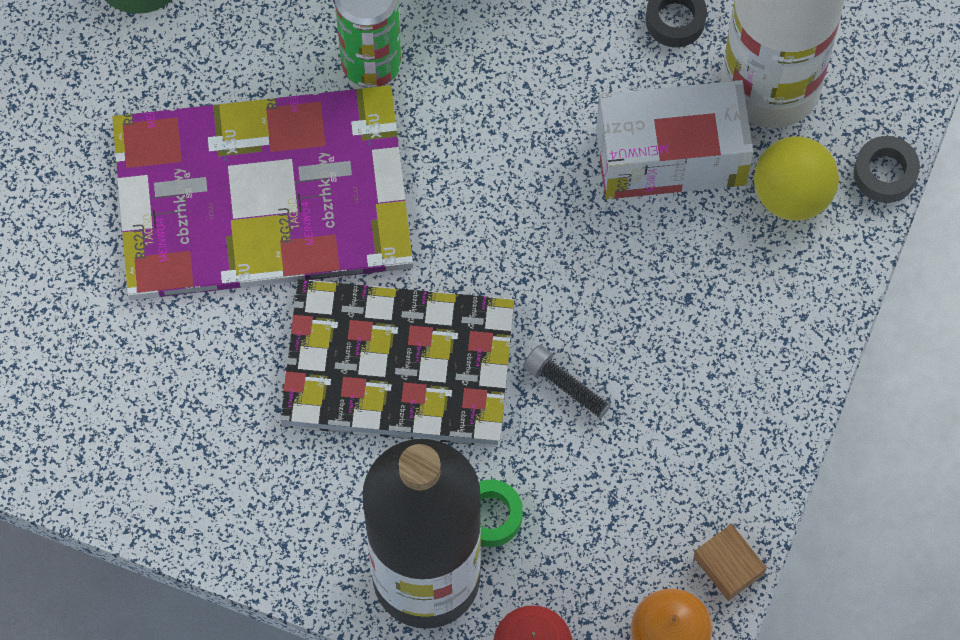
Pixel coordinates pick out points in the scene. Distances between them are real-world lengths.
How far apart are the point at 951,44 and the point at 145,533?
814 mm

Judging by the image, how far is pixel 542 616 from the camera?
94.13 inches

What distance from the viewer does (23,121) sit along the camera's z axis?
8.511ft

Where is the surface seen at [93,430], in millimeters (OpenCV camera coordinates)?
(-321, 92, 2500)

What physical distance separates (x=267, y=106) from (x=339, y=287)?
0.180 m

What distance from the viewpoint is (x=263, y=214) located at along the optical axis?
8.369 ft

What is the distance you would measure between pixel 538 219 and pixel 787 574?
72.3 centimetres

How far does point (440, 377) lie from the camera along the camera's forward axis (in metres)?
2.496

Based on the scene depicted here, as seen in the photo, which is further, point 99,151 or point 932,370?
point 932,370

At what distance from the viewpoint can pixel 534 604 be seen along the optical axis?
2450mm

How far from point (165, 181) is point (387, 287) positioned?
21.4cm

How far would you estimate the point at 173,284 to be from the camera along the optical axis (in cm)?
253.0

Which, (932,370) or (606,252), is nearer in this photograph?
(606,252)

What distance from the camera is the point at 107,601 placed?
10.254 feet

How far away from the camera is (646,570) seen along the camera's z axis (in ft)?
8.070

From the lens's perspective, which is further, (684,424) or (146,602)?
(146,602)

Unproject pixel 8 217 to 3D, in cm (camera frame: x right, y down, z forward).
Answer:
(-40.1, -8.7, 256.4)
